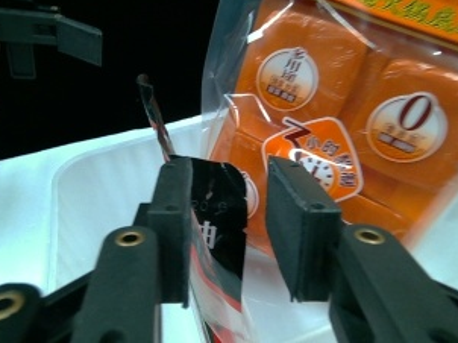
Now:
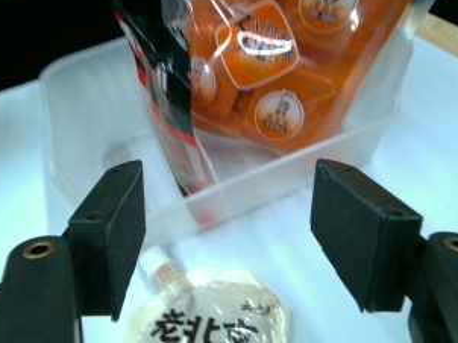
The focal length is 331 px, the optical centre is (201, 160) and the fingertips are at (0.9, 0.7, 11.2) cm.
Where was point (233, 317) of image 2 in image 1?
out of view
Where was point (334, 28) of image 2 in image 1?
[410, 158]
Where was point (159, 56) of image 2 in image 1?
[210, 207]
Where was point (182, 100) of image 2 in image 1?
[232, 258]
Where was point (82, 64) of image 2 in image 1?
[104, 156]
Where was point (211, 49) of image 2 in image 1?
[255, 158]
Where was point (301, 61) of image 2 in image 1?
[365, 188]
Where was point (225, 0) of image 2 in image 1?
[277, 111]
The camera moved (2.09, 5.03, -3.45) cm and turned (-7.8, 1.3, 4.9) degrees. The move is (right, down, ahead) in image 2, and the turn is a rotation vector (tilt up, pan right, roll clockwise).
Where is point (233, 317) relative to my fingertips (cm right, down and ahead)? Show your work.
In image 1: out of view, so can't triangulate
Depth by eye ≈ 18.5 cm
Right of the camera = (x − centre x) × depth / focal length = (233 − 201) × 18.5 / 331 = 1.8 cm
Down from the camera = (y − centre y) × depth / focal length = (317 − 160) × 18.5 / 331 = 8.8 cm
Offset = (right, down, depth) − fingertips = (1.8, 8.8, 18.5) − (0.9, 0.7, 11.2) = (0.9, 8.1, 7.3) cm
Between the fingers? no
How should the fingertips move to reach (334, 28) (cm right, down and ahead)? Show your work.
In image 1: (410, 158)
Lens distortion: small
With the camera's turn undone = (410, 158) rotated by (7.8, -1.3, -4.9) degrees = (400, 95)
Parallax in y = 95 − 28 = 67 px
Pixels from centre = 95 − 160 = -65 px
Depth = (focal length × move down − pixels from centre × move ahead) / parallax = (331 × 5.03 − (-65) × (-3.45)) / 67 = (1664.93 − 224.25) / 67 = 1440.68 / 67 = 21.5 cm
Right of the camera = (x − centre x) × depth / focal length = (334 − 201) × 21.5 / 331 = 8.6 cm
Down from the camera = (y − centre y) × depth / focal length = (28 − 160) × 21.5 / 331 = -8.6 cm
Offset = (right, down, depth) − fingertips = (8.6, -8.6, 21.5) − (0.9, 0.7, 11.2) = (7.7, -9.3, 10.3) cm
Between the fingers? no
